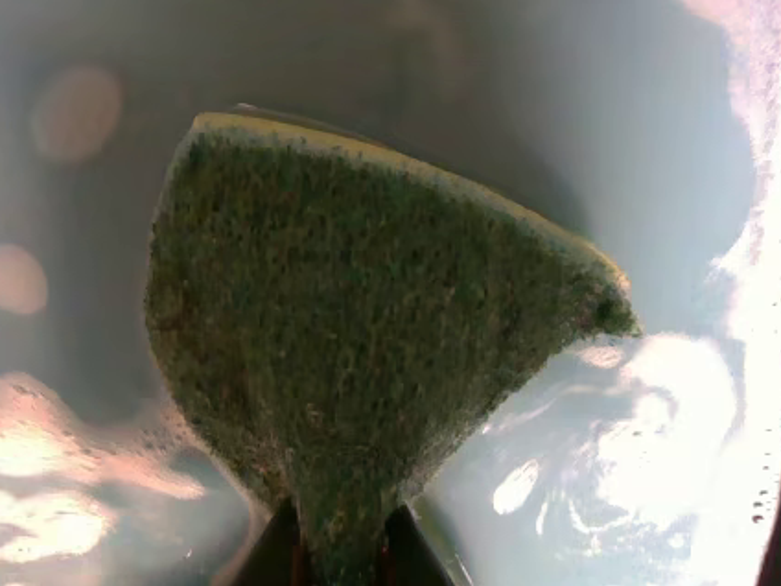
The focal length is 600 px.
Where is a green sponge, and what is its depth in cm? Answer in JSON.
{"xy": [367, 297], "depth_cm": 7.6}
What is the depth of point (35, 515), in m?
0.107
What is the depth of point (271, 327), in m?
0.078
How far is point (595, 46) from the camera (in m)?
0.091
